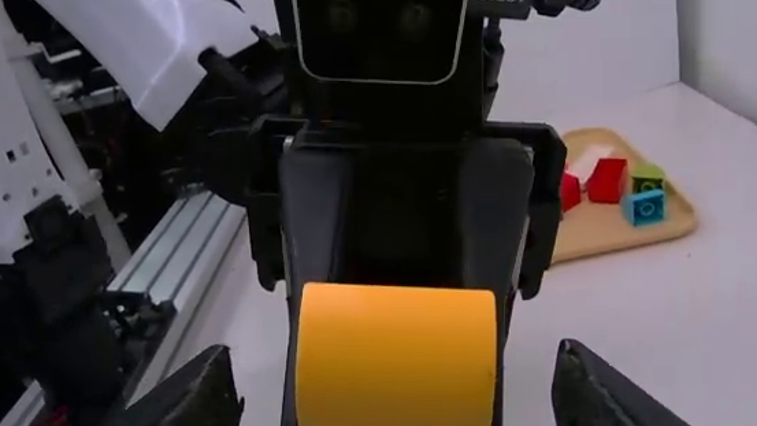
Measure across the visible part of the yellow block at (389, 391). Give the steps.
True size ≈ 3.1 cm
Edges: (296, 387), (493, 396)
Size in the image = √((493 − 296)² + (396 − 387)²) = 197 px
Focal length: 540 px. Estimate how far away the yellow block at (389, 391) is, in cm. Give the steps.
Depth = focal length × true size ÷ size in the image = 540 × 3.1 ÷ 197 = 8.5 cm
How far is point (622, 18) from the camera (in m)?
0.757
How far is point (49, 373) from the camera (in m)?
0.396
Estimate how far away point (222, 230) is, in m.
0.689
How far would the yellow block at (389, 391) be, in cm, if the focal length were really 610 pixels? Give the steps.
Depth = focal length × true size ÷ size in the image = 610 × 3.1 ÷ 197 = 9.6 cm
